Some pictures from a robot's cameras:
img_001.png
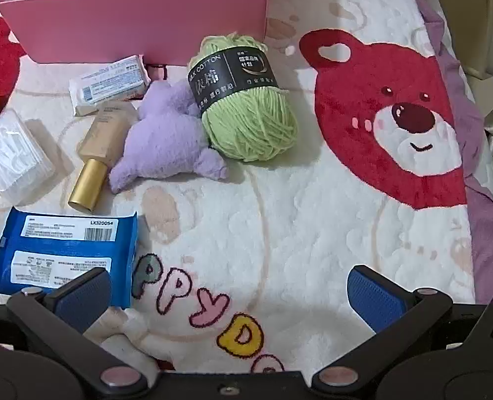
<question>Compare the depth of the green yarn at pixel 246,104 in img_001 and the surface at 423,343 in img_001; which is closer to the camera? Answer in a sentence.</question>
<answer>The green yarn at pixel 246,104 in img_001 and the surface at 423,343 in img_001 differ in depth, and the closer of them is the surface at 423,343 in img_001.</answer>
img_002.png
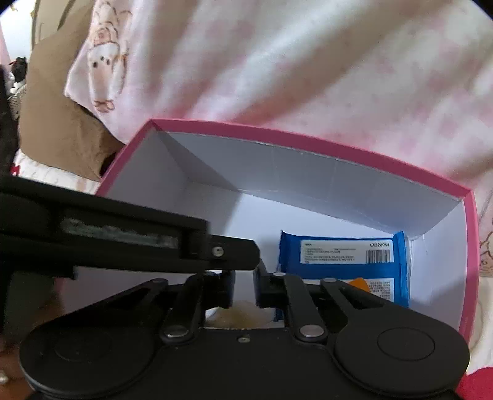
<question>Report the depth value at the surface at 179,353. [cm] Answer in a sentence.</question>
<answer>The z-distance from the camera to the surface at 179,353 is 4.9 cm.</answer>
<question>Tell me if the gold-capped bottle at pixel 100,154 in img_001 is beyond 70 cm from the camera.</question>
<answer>no</answer>
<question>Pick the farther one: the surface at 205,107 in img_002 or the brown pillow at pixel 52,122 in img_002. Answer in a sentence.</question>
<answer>Of the pair the surface at 205,107 in img_002 and the brown pillow at pixel 52,122 in img_002, the one farther out is the brown pillow at pixel 52,122 in img_002.</answer>
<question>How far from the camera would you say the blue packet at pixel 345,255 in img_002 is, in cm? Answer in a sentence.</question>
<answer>By my estimate, the blue packet at pixel 345,255 in img_002 is 19.1 cm from the camera.</answer>
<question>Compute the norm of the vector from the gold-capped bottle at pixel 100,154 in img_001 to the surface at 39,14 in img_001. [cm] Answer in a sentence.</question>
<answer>The segment joining the gold-capped bottle at pixel 100,154 in img_001 and the surface at 39,14 in img_001 has a length of 16.8 cm.</answer>
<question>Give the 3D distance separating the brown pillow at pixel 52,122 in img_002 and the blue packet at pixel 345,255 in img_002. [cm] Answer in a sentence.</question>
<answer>Measured in 3D, the distance from the brown pillow at pixel 52,122 in img_002 to the blue packet at pixel 345,255 in img_002 is 50.5 cm.</answer>
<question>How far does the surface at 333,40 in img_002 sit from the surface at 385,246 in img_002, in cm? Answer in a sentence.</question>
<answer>Measured point to point, the surface at 385,246 in img_002 and the surface at 333,40 in img_002 are 17.7 cm apart.</answer>
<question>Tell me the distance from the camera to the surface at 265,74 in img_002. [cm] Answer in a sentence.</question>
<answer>The surface at 265,74 in img_002 is at a depth of 15.1 cm.</answer>
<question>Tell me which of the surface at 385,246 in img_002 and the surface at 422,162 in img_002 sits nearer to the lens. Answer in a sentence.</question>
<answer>From the camera's viewpoint, the closer of the surface at 385,246 in img_002 and the surface at 422,162 in img_002 is the surface at 422,162 in img_002.</answer>
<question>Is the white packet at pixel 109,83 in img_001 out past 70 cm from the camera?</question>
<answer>no</answer>
